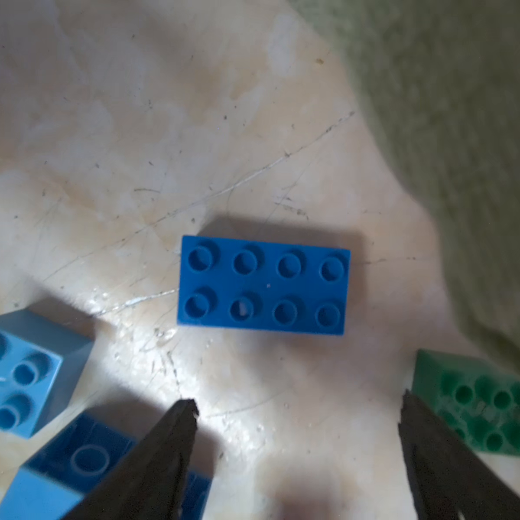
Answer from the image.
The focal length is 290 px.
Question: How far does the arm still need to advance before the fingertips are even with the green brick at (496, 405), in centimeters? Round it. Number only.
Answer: 2

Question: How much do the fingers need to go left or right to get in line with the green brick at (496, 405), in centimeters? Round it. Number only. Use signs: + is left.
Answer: -8

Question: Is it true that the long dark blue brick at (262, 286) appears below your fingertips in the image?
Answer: no

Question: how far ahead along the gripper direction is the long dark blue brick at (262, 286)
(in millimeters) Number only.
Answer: 33

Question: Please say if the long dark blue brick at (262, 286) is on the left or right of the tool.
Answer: left

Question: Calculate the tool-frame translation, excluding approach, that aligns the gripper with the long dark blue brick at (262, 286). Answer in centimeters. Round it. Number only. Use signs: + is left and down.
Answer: (1, -3)

